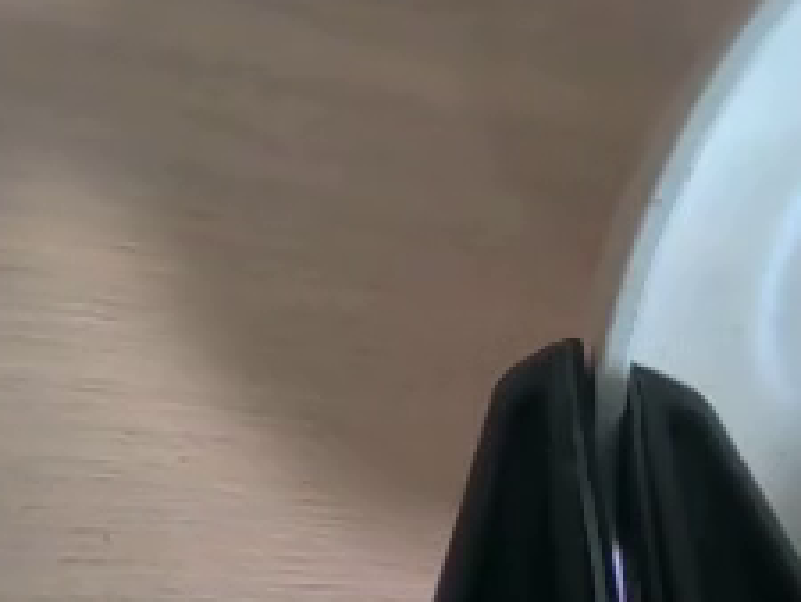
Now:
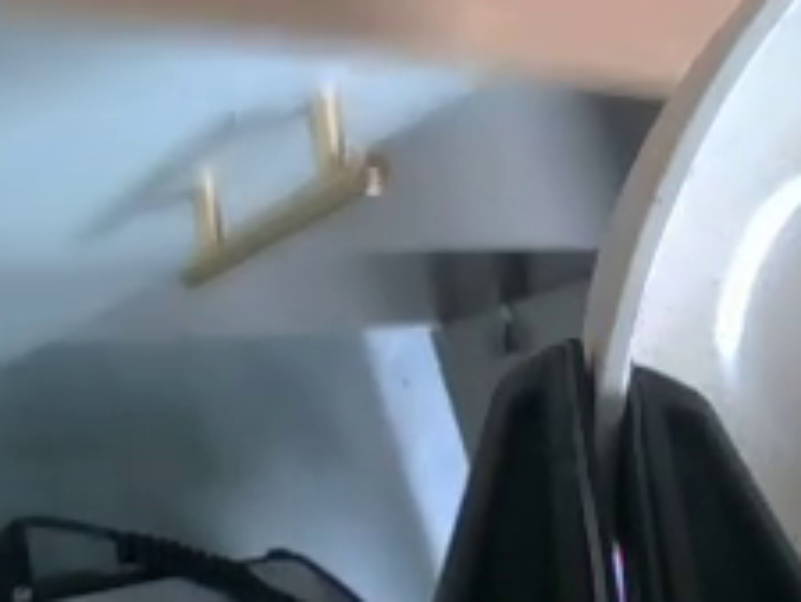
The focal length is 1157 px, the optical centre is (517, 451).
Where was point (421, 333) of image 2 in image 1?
hidden
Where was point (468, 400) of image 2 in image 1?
hidden
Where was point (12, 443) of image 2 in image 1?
hidden
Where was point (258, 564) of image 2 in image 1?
out of view
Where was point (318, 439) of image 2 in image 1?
out of view
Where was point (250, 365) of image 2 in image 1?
hidden
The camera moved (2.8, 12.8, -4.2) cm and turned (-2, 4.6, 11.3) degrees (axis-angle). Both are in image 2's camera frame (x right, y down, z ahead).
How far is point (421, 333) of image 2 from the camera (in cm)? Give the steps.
Match in image 1: hidden, so can't triangulate
Depth by eye ≈ 111.8 cm
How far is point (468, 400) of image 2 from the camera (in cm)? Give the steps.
Match in image 1: hidden, so can't triangulate
Depth by eye ≈ 103.1 cm
